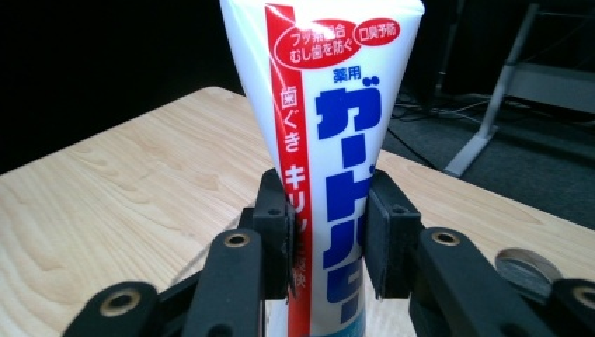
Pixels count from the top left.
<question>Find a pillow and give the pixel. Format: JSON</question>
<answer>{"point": null}</answer>
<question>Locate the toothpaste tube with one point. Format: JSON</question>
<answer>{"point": [330, 141]}</answer>
